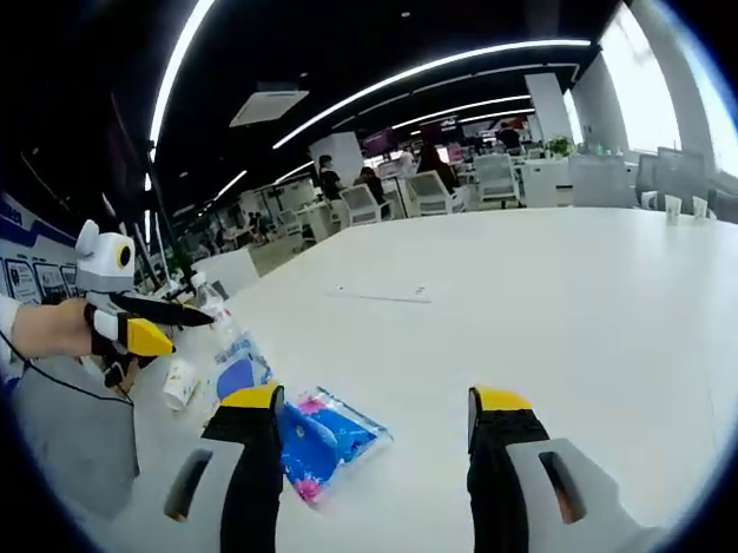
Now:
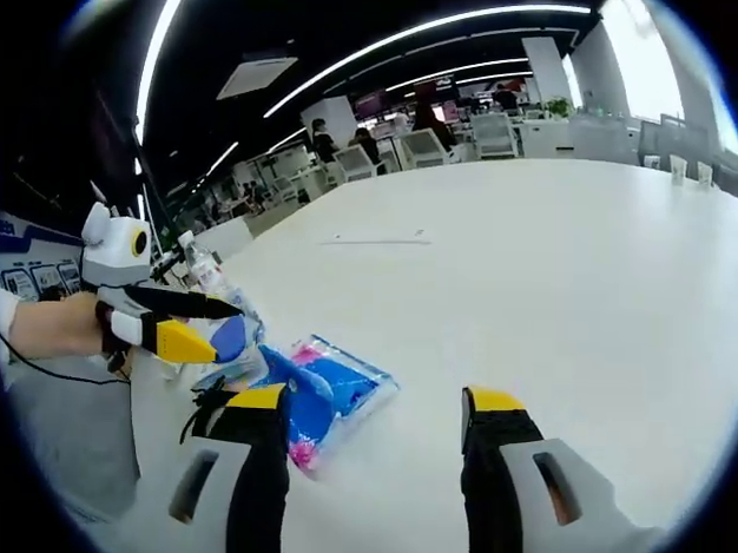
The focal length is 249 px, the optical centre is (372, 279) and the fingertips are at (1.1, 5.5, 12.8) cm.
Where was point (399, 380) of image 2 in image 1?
[393, 433]
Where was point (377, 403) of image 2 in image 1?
[374, 452]
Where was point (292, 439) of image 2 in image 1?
[300, 477]
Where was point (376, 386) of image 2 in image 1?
[374, 437]
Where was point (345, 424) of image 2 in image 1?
[347, 468]
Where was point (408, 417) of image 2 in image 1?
[400, 465]
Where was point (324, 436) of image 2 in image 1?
[329, 478]
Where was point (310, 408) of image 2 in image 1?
[317, 453]
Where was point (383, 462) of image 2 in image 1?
[378, 500]
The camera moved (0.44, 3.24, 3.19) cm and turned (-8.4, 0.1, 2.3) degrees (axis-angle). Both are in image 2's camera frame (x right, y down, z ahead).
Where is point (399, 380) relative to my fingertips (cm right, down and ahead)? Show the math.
Same point in image 1: (393, 433)
Lens distortion: too large to triangulate
Depth by eye ≈ 20.1 cm
Right of the camera ≈ 2.3 cm
Down from the camera ≈ 8.6 cm
Offset = (right, down, depth) - fingertips = (2.3, 8.6, 20.1) - (1.1, 5.5, 12.8) = (1.2, 3.1, 7.3) cm
If I closed now, would that point be between the fingertips? no
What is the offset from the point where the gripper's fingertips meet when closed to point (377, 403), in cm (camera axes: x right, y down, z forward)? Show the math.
Same point in image 1: (374, 452)
Lens distortion: too large to triangulate
Depth by eye ≈ 18.6 cm
Right of the camera ≈ 0.5 cm
Down from the camera ≈ 10.2 cm
Offset = (right, down, depth) - fingertips = (0.5, 10.2, 18.6) - (1.1, 5.5, 12.8) = (-0.6, 4.7, 5.8) cm
If I closed now, would that point be between the fingertips? no
